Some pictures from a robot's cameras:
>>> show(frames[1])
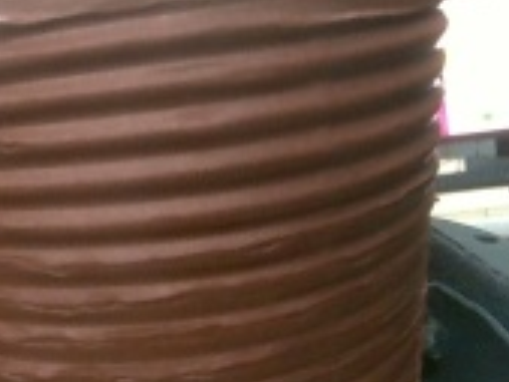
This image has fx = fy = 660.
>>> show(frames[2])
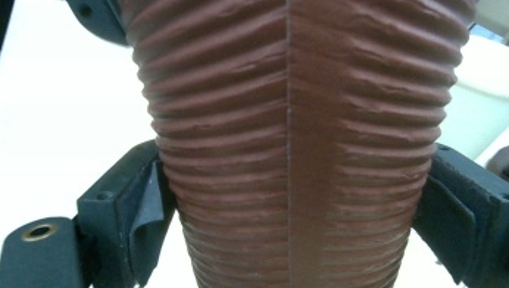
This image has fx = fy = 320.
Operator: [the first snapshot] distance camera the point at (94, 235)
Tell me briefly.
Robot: 60 millimeters.
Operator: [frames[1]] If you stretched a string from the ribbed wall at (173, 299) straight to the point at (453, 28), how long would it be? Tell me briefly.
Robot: Around 1731 millimeters.
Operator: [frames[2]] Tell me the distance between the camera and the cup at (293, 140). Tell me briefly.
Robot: Around 53 millimeters.
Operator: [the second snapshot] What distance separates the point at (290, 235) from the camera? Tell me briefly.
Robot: It's roughly 62 millimeters from the lens.
